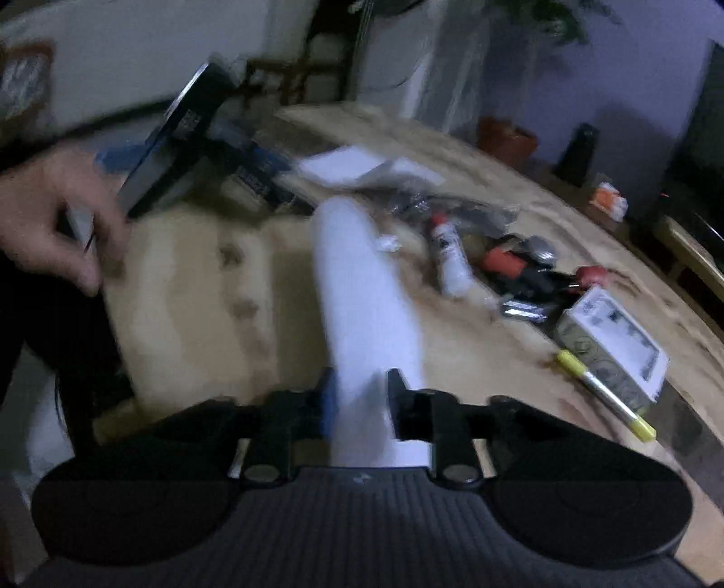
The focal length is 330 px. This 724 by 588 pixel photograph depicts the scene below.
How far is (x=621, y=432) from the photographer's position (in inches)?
8.35

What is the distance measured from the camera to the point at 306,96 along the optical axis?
5.536 feet

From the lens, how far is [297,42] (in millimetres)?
1708

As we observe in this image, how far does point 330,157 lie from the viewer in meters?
0.443

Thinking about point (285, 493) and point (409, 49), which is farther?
point (409, 49)

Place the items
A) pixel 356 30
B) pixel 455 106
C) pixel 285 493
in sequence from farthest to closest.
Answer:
1. pixel 455 106
2. pixel 356 30
3. pixel 285 493

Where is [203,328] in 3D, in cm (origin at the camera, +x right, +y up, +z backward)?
(-11.6, -2.5, -22.6)

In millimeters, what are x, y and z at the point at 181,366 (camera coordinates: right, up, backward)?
(-122, -48, -201)

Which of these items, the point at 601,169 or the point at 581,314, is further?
the point at 601,169

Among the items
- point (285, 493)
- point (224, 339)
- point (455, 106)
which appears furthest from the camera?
point (455, 106)

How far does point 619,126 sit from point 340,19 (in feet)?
4.504

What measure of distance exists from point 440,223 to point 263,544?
0.345 meters

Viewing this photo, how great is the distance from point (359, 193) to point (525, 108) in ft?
4.328

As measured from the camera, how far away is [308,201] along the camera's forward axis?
33.0 centimetres

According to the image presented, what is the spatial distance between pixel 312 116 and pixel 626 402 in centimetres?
69.4

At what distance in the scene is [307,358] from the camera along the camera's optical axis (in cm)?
22.5

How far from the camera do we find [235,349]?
0.220 m

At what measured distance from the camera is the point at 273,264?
28.6cm

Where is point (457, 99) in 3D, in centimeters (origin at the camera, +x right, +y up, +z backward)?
(36.8, 75.9, -112.3)

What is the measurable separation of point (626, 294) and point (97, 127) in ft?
8.798

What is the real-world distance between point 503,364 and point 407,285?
108 millimetres

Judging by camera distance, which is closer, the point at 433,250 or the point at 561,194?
the point at 433,250

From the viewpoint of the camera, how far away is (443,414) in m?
0.081
